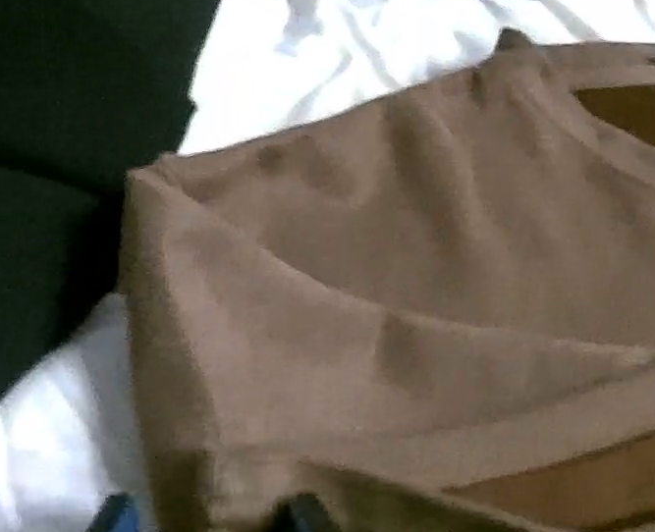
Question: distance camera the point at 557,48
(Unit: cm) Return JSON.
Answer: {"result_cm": 30.2}

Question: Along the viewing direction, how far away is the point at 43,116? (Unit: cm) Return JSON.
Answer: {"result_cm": 19.7}

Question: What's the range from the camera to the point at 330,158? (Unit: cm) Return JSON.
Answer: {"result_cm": 23.5}

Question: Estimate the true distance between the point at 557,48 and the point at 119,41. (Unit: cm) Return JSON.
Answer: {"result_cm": 19.1}

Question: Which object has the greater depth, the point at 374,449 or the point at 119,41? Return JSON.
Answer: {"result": "point at 119,41"}

